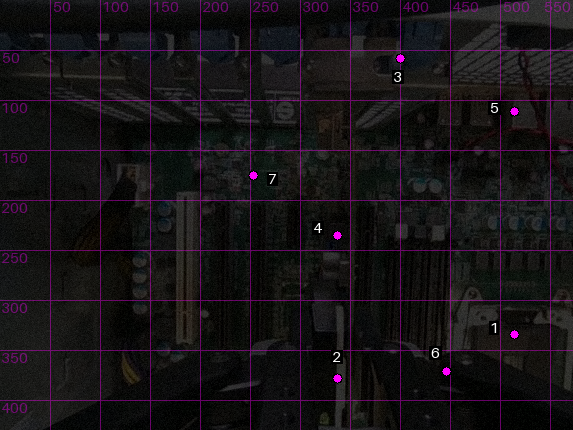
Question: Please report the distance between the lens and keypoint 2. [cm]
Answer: 13.2

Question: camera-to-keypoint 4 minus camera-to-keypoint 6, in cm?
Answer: 5.4

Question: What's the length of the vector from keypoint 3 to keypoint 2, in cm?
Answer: 10.3

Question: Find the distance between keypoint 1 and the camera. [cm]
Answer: 24.5

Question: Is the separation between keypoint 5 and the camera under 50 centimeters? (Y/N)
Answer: Y

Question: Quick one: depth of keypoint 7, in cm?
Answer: 24.2

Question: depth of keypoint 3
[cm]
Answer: 12.8

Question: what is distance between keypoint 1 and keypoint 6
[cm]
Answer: 17.7

